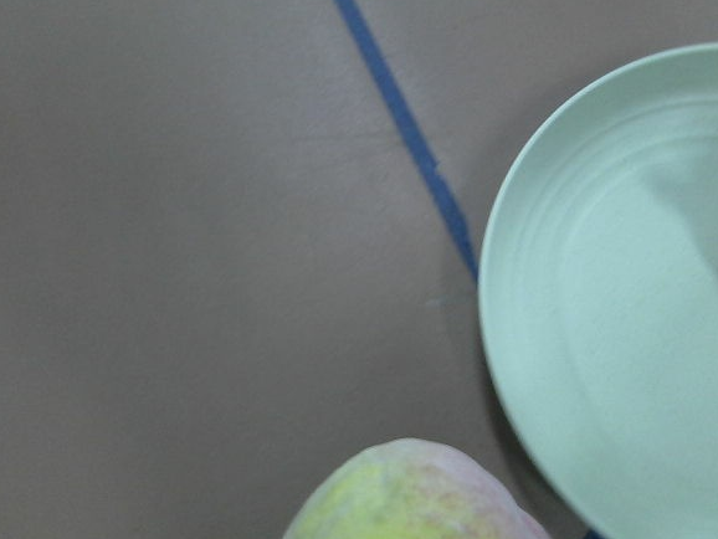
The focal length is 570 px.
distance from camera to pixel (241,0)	32 cm.
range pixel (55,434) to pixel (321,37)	24 cm.
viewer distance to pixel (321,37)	31 cm.
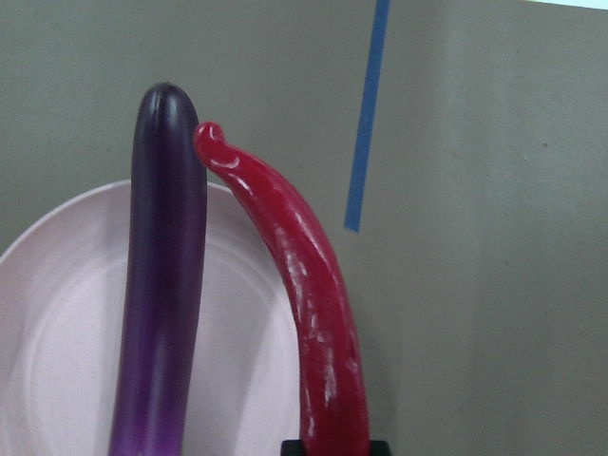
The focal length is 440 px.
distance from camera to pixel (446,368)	25 cm.
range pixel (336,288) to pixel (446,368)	15 cm.
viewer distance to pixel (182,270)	22 cm.
